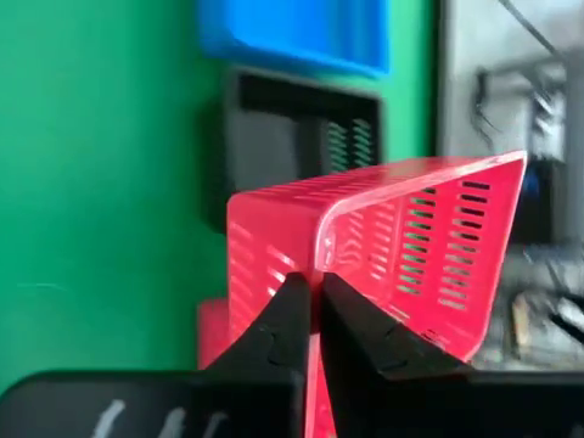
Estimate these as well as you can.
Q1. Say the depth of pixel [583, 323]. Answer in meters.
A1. It's about 2.930 m away.

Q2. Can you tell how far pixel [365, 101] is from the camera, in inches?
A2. Around 12.1 in.

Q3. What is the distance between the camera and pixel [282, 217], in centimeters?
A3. About 10.8 cm from the camera.

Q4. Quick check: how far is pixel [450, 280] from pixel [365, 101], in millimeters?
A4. Straight line: 153 mm.

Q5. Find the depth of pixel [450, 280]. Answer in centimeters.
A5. About 22.8 cm from the camera.

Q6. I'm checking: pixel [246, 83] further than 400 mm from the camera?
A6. No.

